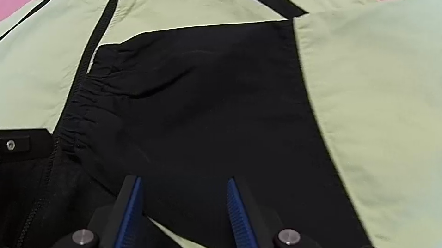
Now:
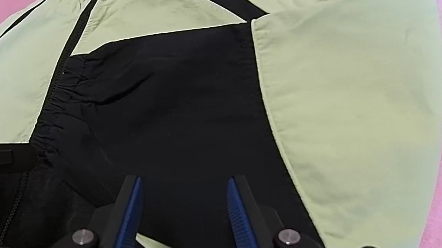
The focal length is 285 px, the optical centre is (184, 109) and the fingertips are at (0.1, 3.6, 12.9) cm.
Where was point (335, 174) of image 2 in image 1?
[383, 176]
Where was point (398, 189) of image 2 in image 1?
[438, 192]
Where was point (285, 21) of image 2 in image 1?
[328, 22]
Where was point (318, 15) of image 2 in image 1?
[360, 18]
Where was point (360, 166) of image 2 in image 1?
[404, 169]
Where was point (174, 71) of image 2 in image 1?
[216, 66]
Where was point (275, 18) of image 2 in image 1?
[318, 18]
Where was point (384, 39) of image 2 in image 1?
[423, 45]
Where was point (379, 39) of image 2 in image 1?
[418, 44]
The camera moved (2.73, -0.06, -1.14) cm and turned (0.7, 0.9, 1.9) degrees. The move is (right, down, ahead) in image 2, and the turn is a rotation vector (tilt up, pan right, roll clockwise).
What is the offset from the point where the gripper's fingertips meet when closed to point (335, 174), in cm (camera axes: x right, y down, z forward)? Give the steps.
In image 1: (383, 176)
Lens distortion: too large to triangulate
Depth by eye ~ 15.0 cm
Right of the camera ~ 9.0 cm
Down from the camera ~ 3.9 cm
From the fingertips = (right, down, depth) - fingertips = (9.0, 3.9, 15.0) - (0.1, 3.6, 12.9) = (8.9, 0.3, 2.1) cm
Would closing now pinch that exact spot? no
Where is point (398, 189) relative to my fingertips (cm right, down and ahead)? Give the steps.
In image 1: (438, 192)
Lens distortion: too large to triangulate
Depth by eye ~ 13.1 cm
Right of the camera ~ 12.9 cm
Down from the camera ~ 4.9 cm
From the fingertips = (right, down, depth) - fingertips = (12.9, 4.9, 13.1) - (0.1, 3.6, 12.9) = (12.8, 1.3, 0.2) cm
Would closing now pinch that exact spot? no
